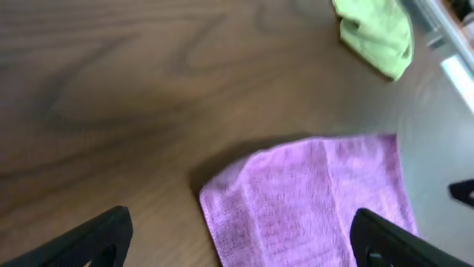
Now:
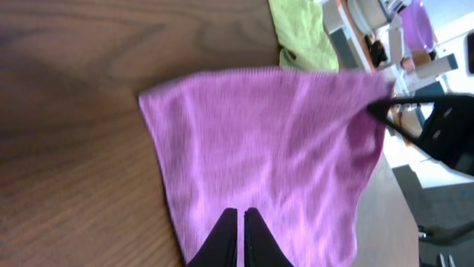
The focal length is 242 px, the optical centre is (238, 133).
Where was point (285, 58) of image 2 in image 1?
[346, 28]
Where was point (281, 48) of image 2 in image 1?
[341, 19]
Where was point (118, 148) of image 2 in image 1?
[201, 128]
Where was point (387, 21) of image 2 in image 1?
out of view
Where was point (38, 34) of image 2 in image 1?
[131, 38]
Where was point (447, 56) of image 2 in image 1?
out of view
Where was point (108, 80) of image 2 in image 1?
[186, 70]
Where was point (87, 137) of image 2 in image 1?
[176, 120]
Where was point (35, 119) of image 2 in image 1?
[138, 107]
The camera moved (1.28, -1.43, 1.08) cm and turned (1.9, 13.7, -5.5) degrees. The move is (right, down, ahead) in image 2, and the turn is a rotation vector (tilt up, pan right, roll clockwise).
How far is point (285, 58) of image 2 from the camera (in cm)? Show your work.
Same point in image 1: (346, 28)
Lens distortion: small
Without the rotation = (346, 28) rotated by (-1.9, -13.7, 5.5) degrees = (289, 52)
Shift in y = 52 − 58 = -6 px, too small to triangulate
Estimated depth ≈ 42.5 cm
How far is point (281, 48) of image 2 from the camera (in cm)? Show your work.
Same point in image 1: (341, 19)
Lens distortion: small
Without the rotation = (341, 19) rotated by (-1.9, -13.7, 5.5) degrees = (286, 43)
Shift in x = 286 − 281 = 5 px, too small to triangulate
Estimated depth ≈ 44.5 cm
